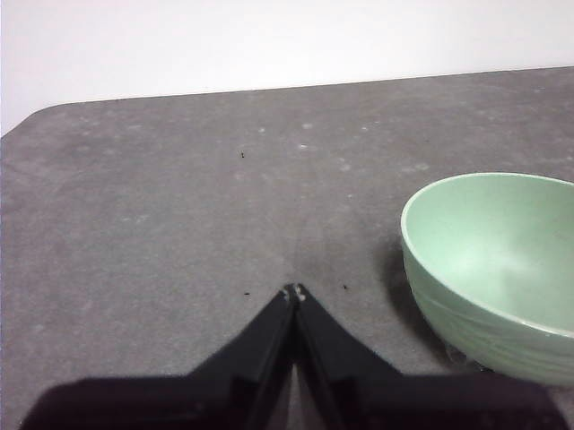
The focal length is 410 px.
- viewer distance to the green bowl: 11.9 inches.
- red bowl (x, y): Not in frame.
